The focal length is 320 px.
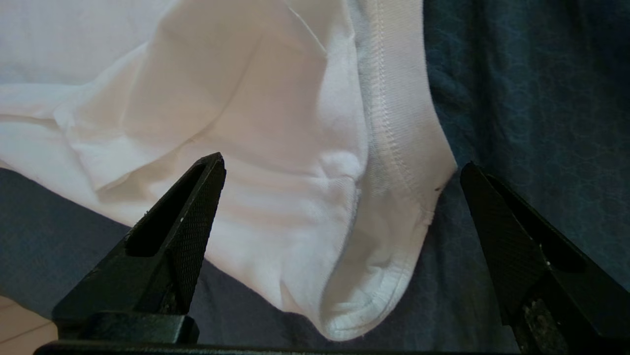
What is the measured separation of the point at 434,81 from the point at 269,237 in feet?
0.35

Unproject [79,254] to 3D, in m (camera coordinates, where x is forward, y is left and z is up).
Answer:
(0.273, 0.206, -0.065)

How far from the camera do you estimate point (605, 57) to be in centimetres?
11.1

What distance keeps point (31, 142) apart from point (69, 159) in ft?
0.18

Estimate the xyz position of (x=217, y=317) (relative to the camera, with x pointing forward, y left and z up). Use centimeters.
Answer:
(20.9, 6.6, -9.1)

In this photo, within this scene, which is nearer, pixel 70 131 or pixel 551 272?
pixel 551 272

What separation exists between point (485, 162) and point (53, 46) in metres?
0.30

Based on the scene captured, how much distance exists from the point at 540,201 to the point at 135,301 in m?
0.13

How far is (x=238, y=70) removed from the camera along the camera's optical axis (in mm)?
163

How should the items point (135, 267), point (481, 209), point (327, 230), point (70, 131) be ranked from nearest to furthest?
1. point (135, 267)
2. point (481, 209)
3. point (327, 230)
4. point (70, 131)

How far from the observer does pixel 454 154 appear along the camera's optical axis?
0.14 m

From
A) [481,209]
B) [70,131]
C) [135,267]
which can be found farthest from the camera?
[70,131]

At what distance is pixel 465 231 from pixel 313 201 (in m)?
0.07

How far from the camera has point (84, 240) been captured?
0.27m

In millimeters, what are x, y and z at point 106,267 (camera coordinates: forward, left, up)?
(69, 46, -20)

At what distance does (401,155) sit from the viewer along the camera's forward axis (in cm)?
12.4

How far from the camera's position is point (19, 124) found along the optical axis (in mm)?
260

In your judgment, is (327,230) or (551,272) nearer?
(551,272)

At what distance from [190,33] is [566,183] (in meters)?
0.18

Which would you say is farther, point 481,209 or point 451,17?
point 451,17

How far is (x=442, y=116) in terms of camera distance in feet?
0.47

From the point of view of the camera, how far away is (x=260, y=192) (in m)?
0.16

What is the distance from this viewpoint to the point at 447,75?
0.14 meters
